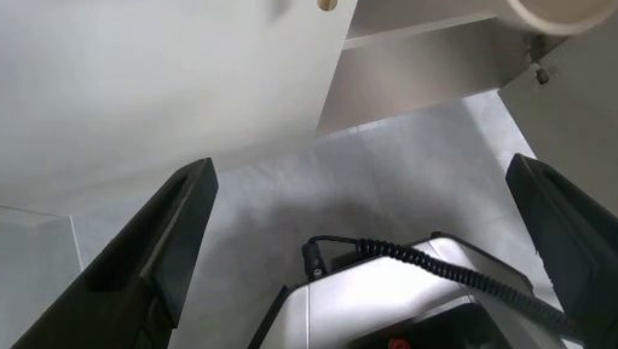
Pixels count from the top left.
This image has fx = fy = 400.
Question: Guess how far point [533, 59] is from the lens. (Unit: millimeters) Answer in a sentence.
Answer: Along the camera's viewing axis, point [533, 59] is 585 mm out.

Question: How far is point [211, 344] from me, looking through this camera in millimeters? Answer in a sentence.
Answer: The range from the camera to point [211, 344] is 715 mm.

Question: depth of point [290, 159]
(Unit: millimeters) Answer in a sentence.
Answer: From the lens, point [290, 159] is about 740 mm away.

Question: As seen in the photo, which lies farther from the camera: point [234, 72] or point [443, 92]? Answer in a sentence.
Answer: Between point [443, 92] and point [234, 72], the one that lies farther from the camera is point [443, 92].

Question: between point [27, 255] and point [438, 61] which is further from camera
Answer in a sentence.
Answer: Of the pair point [27, 255] and point [438, 61], the one farther out is point [438, 61].

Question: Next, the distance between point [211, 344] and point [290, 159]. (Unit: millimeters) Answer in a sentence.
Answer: Between point [211, 344] and point [290, 159], the distance is 365 mm.

